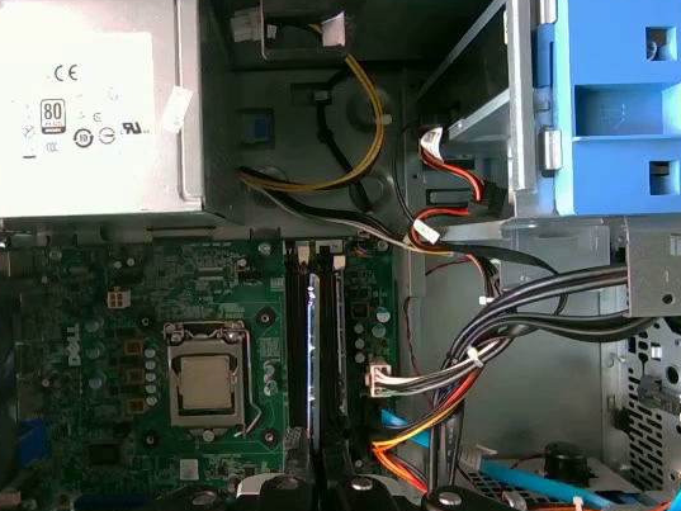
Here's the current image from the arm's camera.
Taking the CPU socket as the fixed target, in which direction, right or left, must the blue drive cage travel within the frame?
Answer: left
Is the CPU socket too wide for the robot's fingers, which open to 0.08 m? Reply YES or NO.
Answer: NO
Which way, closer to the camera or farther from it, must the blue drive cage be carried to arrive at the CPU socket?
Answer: farther
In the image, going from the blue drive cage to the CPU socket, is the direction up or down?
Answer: down
